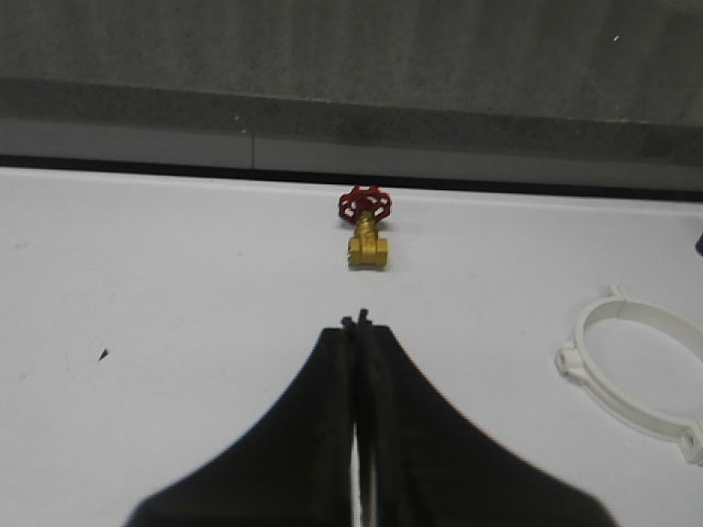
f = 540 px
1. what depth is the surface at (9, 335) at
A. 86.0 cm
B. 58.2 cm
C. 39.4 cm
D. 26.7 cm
C. 39.4 cm
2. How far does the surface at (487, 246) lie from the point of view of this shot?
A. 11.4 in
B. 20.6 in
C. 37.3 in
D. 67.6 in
B. 20.6 in
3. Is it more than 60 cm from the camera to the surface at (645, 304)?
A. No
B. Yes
A. No
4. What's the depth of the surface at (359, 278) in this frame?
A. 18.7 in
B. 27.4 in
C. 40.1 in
A. 18.7 in
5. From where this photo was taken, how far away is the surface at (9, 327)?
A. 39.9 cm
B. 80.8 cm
A. 39.9 cm
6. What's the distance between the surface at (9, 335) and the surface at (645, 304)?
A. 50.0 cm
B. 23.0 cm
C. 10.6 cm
A. 50.0 cm
